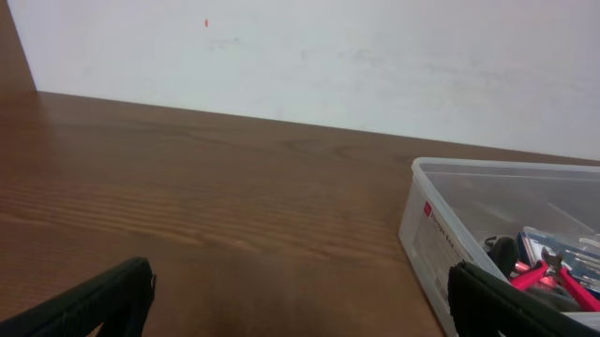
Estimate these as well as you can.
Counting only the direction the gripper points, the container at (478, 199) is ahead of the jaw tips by 0.24 metres.
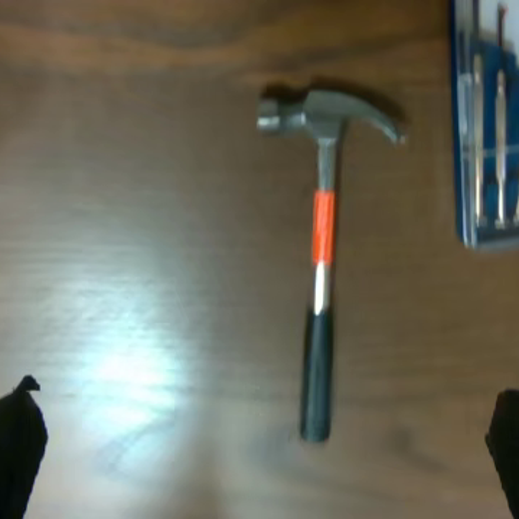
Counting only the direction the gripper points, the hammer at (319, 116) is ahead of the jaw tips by 0.14 metres.
